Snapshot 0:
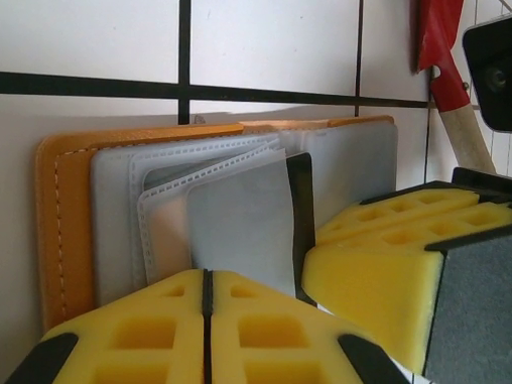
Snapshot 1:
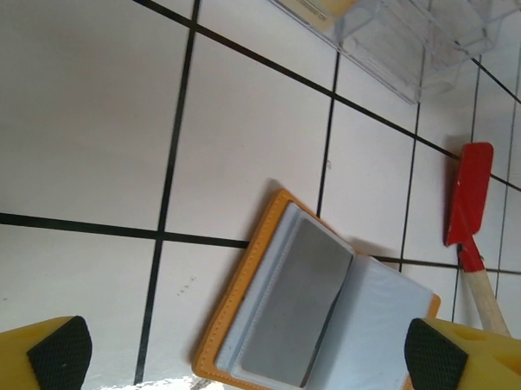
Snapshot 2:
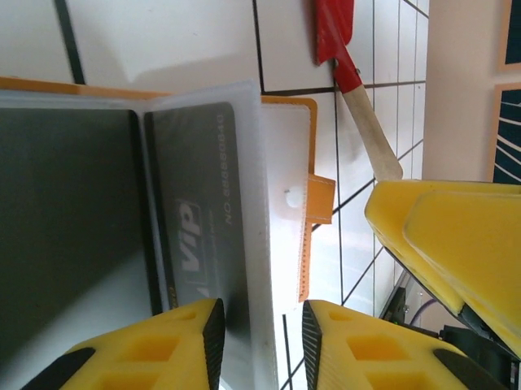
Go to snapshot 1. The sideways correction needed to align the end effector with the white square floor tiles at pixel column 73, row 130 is 6.8 centimeters left.
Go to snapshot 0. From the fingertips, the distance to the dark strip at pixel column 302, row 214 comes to 4.7 centimeters.
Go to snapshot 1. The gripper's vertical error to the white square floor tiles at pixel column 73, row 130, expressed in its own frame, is 4.1 centimeters up.
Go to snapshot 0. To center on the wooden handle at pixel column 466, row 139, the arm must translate right.
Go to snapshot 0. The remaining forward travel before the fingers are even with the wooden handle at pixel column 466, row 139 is 14.1 centimeters.
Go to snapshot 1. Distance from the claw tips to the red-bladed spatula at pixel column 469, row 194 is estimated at 29.7 centimeters.
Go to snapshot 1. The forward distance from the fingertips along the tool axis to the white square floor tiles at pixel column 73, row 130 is 6.4 centimeters.
